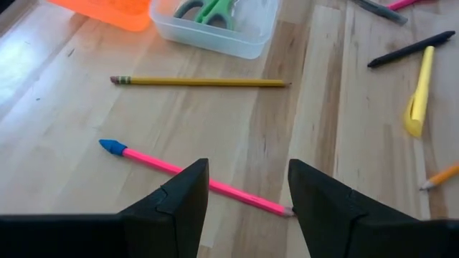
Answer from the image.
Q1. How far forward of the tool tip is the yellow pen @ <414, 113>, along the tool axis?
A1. roughly 0.13 meters

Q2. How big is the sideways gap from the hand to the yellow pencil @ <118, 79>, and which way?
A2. 0.13 meters left

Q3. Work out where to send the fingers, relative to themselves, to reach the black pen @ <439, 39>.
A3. 0.25 meters right / 0.06 meters up / 0.22 meters forward

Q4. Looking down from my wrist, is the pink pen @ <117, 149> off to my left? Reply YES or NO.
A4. YES

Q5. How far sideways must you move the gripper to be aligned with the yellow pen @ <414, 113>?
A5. 0.18 meters right

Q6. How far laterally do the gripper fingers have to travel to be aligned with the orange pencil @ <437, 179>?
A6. 0.18 meters right

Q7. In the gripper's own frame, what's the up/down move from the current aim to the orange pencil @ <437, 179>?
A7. 0.06 meters down

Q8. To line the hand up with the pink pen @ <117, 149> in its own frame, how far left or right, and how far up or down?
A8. 0.11 meters left / 0.03 meters down

